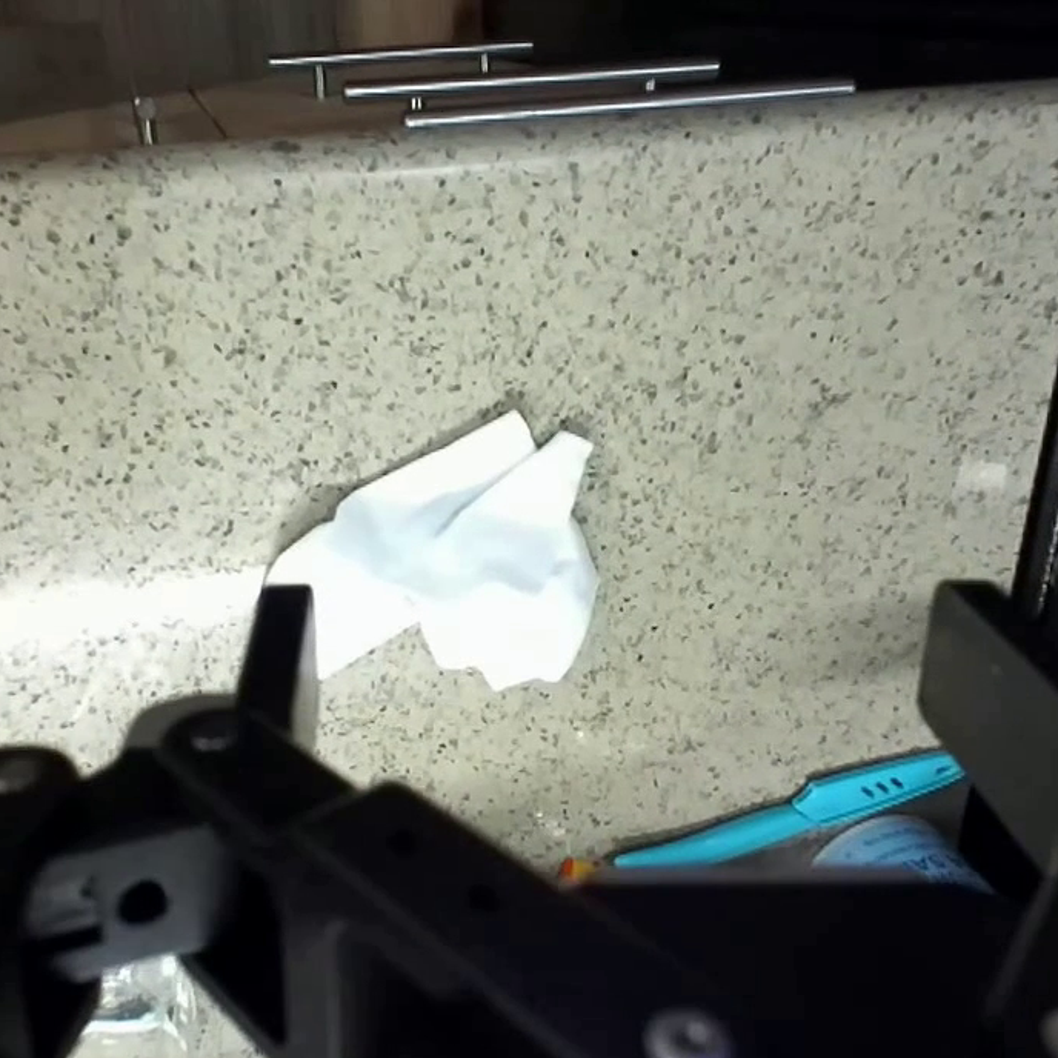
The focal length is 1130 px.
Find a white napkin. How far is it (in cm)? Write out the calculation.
Location: (448, 551)
Opposite edges: (278, 559), (587, 548)
Apparent size = sqrt((587 - 278)**2 + (559 - 548)**2) = 309 px
Real size ~ 12.1 cm
Distance = focal length * real size / apparent size = 1130 * 12.1 / 309 = 44.2 cm
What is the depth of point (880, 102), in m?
0.41
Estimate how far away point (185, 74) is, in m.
1.14
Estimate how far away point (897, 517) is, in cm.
48.5
